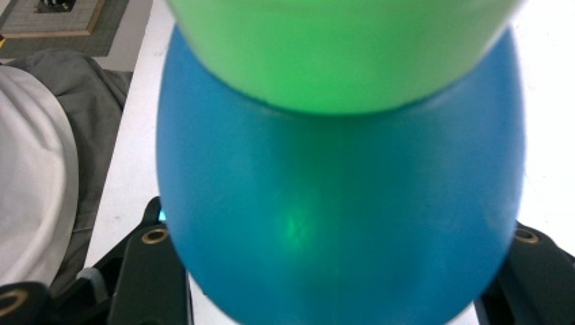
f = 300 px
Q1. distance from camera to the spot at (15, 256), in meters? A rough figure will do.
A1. It's 0.22m away.

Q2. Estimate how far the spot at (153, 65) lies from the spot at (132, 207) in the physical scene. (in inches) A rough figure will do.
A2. Estimated: 5in.

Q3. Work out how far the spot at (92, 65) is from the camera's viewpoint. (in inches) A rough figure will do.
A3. 13in from the camera.

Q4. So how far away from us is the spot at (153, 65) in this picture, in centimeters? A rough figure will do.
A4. 27cm or so.

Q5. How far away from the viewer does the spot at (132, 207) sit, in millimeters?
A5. It's 214mm away.

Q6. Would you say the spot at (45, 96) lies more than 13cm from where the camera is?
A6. yes

